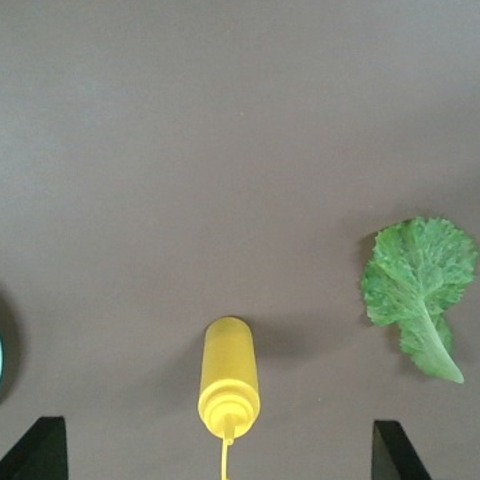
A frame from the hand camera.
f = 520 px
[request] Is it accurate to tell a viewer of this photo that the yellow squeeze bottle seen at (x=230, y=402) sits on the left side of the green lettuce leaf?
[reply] Yes
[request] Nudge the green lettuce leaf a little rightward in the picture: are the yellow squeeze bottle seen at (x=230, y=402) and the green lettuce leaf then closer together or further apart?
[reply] Further apart
